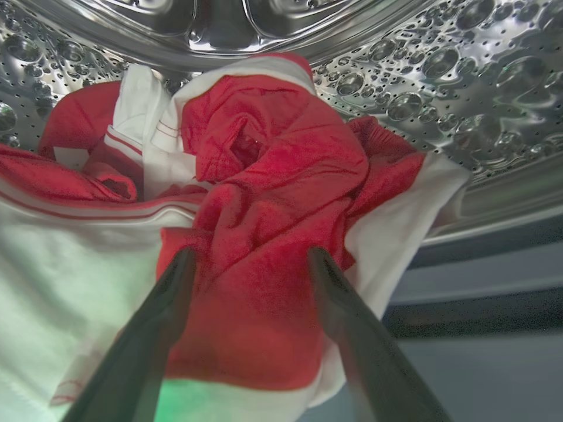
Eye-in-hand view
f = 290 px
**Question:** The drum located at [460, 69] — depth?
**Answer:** That's 270 millimeters.

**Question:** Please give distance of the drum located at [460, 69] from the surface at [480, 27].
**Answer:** Somewhere around 34 millimeters.

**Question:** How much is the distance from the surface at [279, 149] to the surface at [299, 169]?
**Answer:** Around 13 millimeters, point to point.

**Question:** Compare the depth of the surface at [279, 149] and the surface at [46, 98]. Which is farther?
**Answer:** The surface at [46, 98] is farther.

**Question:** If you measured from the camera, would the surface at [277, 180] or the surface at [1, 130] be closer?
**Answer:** The surface at [277, 180] is nearer.

